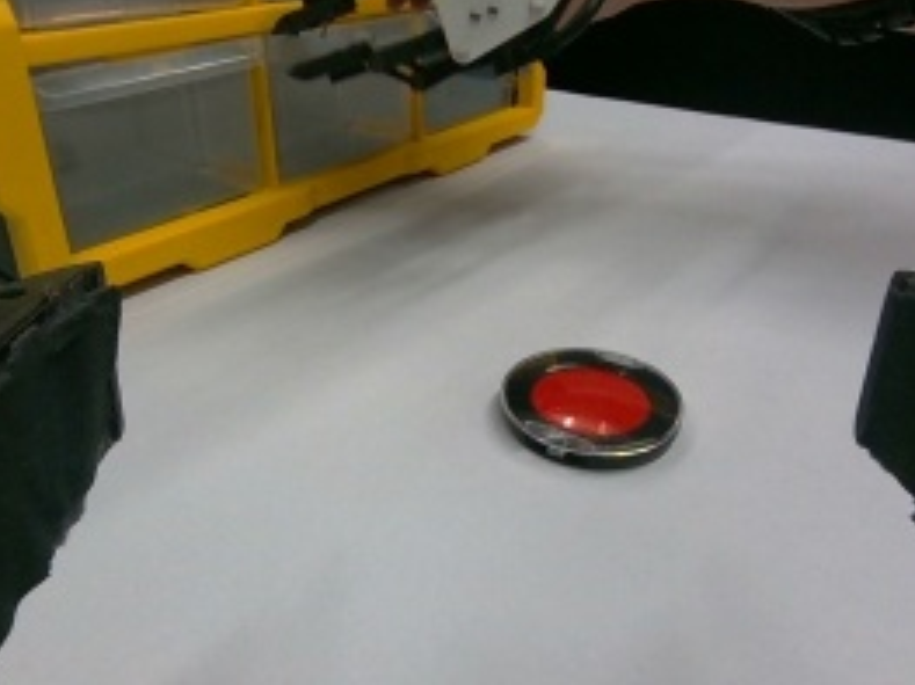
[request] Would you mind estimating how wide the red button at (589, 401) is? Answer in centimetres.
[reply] 3.9 cm.
